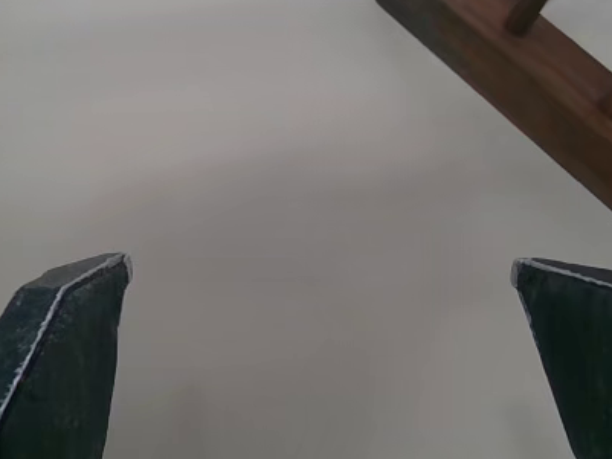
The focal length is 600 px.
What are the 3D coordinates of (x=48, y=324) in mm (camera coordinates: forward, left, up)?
(68, 30, -11)

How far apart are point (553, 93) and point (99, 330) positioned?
0.485ft

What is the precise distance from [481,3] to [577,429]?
0.466 ft

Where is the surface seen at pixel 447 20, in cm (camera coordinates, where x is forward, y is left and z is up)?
(18.8, -4.4, 6.5)

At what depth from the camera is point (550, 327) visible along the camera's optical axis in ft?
0.313

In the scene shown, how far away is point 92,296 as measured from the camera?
0.082 m

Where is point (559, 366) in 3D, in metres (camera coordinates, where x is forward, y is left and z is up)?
(0.093, -0.038, -0.021)

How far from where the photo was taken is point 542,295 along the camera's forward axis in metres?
0.098

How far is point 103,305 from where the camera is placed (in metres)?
0.087

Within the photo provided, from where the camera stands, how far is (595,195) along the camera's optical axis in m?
0.182

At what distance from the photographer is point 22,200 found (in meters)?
0.144

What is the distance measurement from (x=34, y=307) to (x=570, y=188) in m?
0.157

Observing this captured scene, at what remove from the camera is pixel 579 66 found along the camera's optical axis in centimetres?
18.5

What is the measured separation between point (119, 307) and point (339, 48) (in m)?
0.122

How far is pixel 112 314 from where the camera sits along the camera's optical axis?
0.303 ft

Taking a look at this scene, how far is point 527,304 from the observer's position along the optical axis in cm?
10.3
